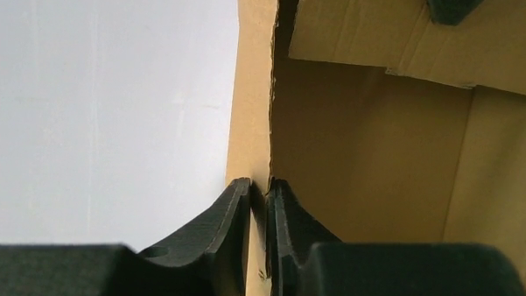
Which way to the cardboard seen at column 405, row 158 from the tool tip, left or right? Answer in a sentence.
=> To line up with the cardboard seen at column 405, row 158, the gripper must shift right.
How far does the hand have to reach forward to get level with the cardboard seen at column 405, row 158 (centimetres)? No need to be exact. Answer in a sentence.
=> The forward distance from the fingertips along the approach axis to the cardboard seen at column 405, row 158 is 7 centimeters.
